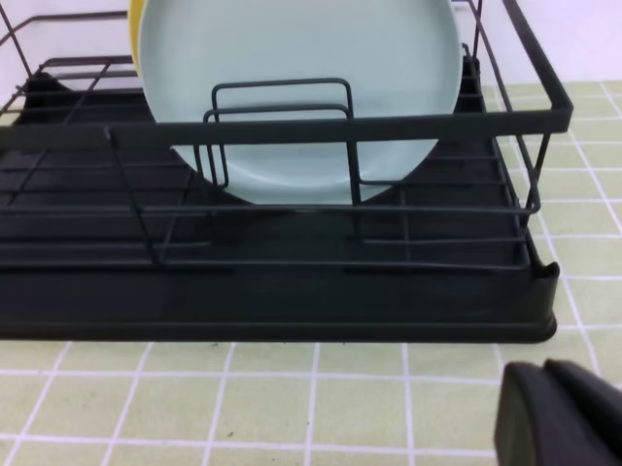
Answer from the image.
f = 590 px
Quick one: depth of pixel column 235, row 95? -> About 0.380 meters from the camera.
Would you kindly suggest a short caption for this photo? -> Pale plate in a black dish rack
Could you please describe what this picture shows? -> A pale bluish-white plate stands in a black wire dish rack on a light tiled surface, with a bit of something yellow behind it and a dark gripper part at the lower right.
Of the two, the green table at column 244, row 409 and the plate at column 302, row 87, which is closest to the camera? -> The green table is nearer.
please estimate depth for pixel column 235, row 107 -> Around 0.384 meters.
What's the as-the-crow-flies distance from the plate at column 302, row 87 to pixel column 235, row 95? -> I get 0.043 meters.
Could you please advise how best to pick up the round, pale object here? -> Grip it gently by its upper rim and lift it straight up, clear of the wires.
